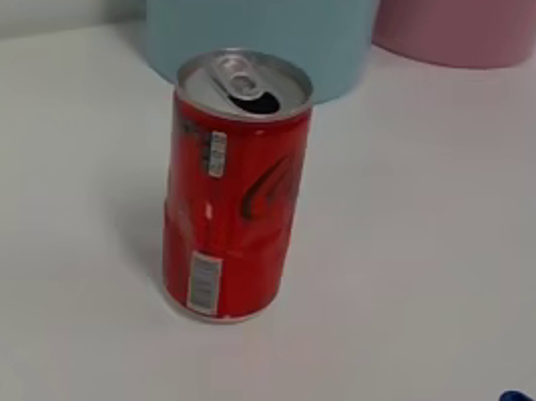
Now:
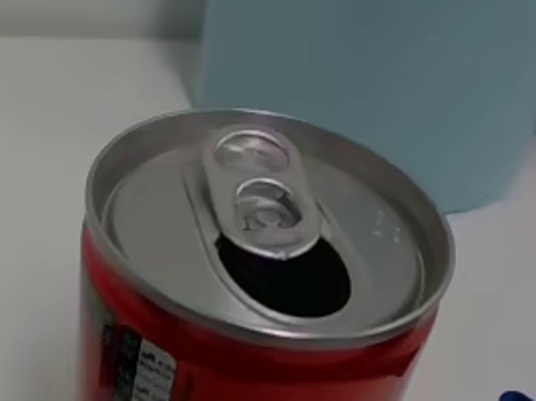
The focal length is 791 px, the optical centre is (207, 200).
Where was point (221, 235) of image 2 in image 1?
[228, 94]
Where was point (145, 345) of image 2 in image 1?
[214, 132]
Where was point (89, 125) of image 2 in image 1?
[89, 86]
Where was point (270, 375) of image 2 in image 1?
[258, 133]
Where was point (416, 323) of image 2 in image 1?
[304, 110]
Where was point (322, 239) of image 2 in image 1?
[265, 91]
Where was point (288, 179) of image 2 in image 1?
[247, 72]
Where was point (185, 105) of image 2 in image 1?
[145, 64]
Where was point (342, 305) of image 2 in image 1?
[278, 110]
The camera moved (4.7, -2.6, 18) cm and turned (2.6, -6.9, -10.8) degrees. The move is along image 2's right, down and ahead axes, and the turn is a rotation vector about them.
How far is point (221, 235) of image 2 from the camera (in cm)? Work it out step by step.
Match in image 1: (228, 94)
Lens distortion: small
With the camera's turn undone = (228, 94) rotated by (-2.6, 6.9, 10.8) degrees = (340, 144)
Disparity in x = 340 − 221 = 119 px
Pixels from centre = 340 − 207 = 133 px
Depth = (focal length × move right − pixels from centre × move ahead) / disparity = (791 × 4.7 − 133 × 18) / 119 = (3717.7 − 2394) / 119 = 1323.7 / 119 = 11.1 cm
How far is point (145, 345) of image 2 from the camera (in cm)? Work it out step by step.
Match in image 1: (214, 132)
Lens distortion: small
With the camera's turn undone = (214, 132) rotated by (-2.6, 6.9, 10.8) degrees = (319, 179)
Disparity in x = 319 − 145 = 174 px
Pixels from centre = 319 − 207 = 112 px
Depth = (focal length × move right − pixels from centre × move ahead) / disparity = (791 × 4.7 − 112 × 18) / 174 = (3717.7 − 2016) / 174 = 1701.7 / 174 = 9.8 cm
